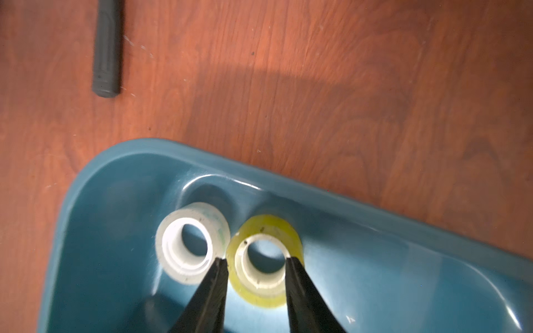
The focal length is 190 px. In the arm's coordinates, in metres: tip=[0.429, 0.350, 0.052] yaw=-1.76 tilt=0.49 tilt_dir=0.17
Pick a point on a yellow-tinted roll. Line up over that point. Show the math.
Yellow-tinted roll: at (265, 227)
Going straight down, the gripper lands at: (268, 248)
Offset right in the picture ≈ -0.001 m
Offset up in the picture ≈ 0.016 m
Picture right, in the arm's axes = (cos(yaw), sin(yaw)) = (cos(-1.76), sin(-1.76)) = (-0.188, -0.982)
Picture up, in the arm's axes = (-sin(yaw), cos(yaw)) = (0.982, -0.188)
Move = offset right × picture right + offset up × picture up = -0.001 × (-0.188, -0.982) + 0.016 × (0.982, -0.188) = (0.016, -0.002) m
New position = tip + move = (0.429, 0.350) + (0.016, -0.002) = (0.445, 0.348) m
Distance to move = √(0.016² + (-0.002)²) = 0.016 m
Lined up before the move (within 0.02 m)? 0.016 < 0.02, so yes
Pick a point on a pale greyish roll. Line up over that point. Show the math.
Pale greyish roll: at (187, 239)
Going straight down, the gripper lands at: (268, 248)
Offset right in the picture ≈ -0.061 m
Offset up in the picture ≈ -0.001 m
Picture right, in the arm's axes = (cos(yaw), sin(yaw)) = (cos(-1.76), sin(-1.76)) = (-0.188, -0.982)
Picture up, in the arm's axes = (-sin(yaw), cos(yaw)) = (0.982, -0.188)
Move = offset right × picture right + offset up × picture up = -0.061 × (-0.188, -0.982) + (-0.001) × (0.982, -0.188) = (0.010, 0.060) m
New position = tip + move = (0.429, 0.350) + (0.010, 0.060) = (0.439, 0.410) m
Distance to move = √(0.010² + 0.060²) = 0.061 m
Lined up before the move (within 0.02 m)? 0.061 ≥ 0.02, so no
